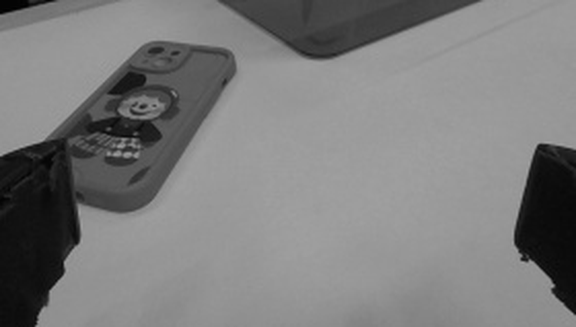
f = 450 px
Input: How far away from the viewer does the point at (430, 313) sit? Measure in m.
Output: Roughly 0.183 m.
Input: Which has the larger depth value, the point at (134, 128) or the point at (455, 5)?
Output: The point at (455, 5).
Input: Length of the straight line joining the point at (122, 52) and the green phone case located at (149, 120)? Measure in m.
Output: Roughly 0.112 m.
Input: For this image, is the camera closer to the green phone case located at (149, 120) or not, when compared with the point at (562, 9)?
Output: Yes.
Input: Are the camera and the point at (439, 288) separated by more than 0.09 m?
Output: Yes.
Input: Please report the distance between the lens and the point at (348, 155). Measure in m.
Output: Roughly 0.251 m.
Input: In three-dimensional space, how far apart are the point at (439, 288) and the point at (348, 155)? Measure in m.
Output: Roughly 0.087 m.
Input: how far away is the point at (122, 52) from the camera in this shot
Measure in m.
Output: Roughly 0.335 m.
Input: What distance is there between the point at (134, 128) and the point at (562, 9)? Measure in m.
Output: Roughly 0.366 m.
